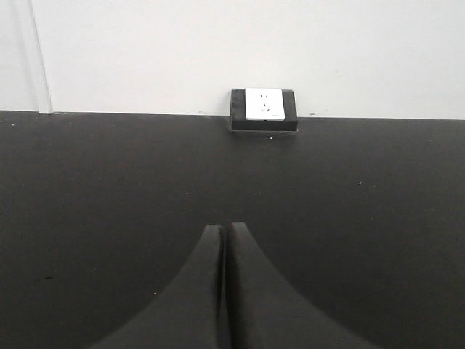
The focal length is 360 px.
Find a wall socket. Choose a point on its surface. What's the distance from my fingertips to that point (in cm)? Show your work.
Where the fingertips would meet: at (225, 248), depth ~ 12.0 cm
Wall socket: at (264, 102), depth ~ 80.2 cm
Ahead = object depth - fingertip depth = 80.2 - 12.0 = 68.2 cm
Right of the fingertips ~ 8.8 cm
Down from the fingertips ~ -15.7 cm
Total distance = sqrt(ahead**2 + right**2 + down**2) = sqrt(68.2**2 + 8.8**2 + (-15.7)**2) = 70.5 cm
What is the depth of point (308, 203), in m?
0.55
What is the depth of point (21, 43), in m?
0.78
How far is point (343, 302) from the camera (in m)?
0.38
